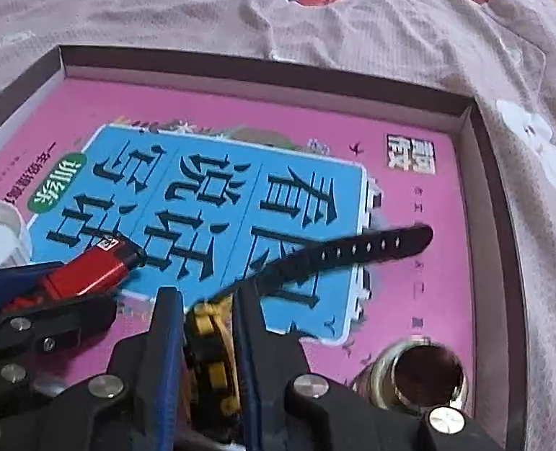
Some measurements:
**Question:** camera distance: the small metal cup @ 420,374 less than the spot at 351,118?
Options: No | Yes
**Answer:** Yes

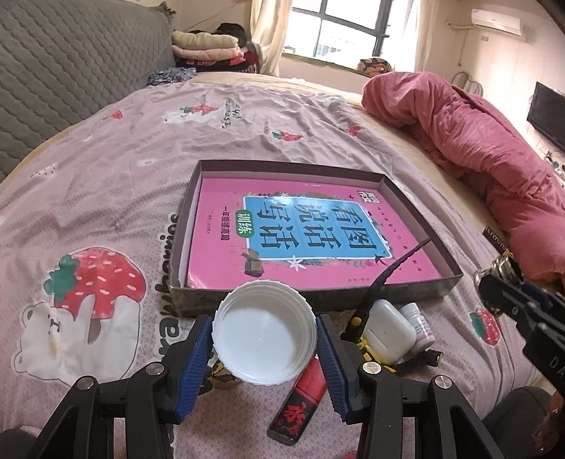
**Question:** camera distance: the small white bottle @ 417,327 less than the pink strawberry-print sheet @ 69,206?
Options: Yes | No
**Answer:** Yes

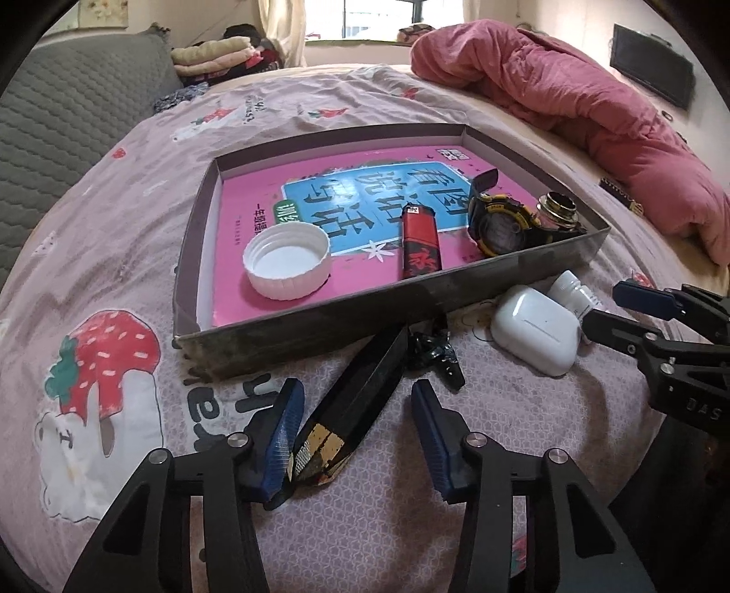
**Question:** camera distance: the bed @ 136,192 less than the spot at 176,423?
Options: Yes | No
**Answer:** No

